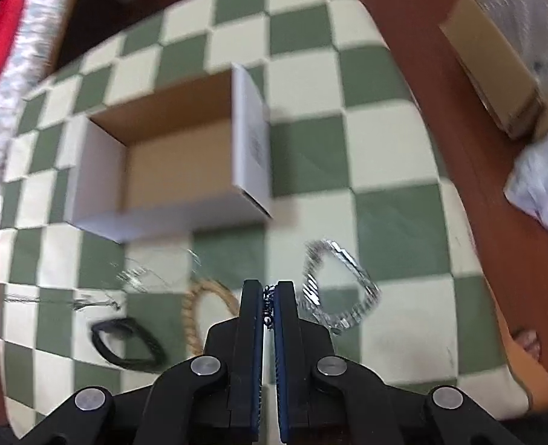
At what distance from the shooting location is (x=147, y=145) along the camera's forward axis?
0.38 metres

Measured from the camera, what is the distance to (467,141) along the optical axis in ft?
2.28

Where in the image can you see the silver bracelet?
(339, 285)

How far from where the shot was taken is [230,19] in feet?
1.31

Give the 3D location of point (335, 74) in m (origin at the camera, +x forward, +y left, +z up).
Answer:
(0.335, -0.060, 0.141)

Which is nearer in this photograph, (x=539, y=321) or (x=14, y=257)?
(x=14, y=257)

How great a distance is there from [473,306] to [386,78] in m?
0.21

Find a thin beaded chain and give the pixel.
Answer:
[268,309]

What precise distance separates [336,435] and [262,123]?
0.945 ft

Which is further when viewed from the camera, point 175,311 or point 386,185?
point 175,311

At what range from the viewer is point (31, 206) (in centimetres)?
42.2

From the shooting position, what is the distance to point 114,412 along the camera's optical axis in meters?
0.06

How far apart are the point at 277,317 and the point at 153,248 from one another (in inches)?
10.38

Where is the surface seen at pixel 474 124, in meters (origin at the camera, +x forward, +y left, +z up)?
(0.699, -0.432, 0.204)

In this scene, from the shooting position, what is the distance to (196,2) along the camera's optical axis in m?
0.43

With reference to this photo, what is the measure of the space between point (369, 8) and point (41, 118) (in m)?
0.84

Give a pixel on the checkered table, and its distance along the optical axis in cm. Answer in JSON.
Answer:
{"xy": [391, 125], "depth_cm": 30.4}

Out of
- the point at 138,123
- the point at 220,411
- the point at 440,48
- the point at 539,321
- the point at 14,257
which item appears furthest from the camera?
the point at 440,48

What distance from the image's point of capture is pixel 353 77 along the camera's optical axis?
328 millimetres

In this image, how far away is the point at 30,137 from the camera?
468 millimetres
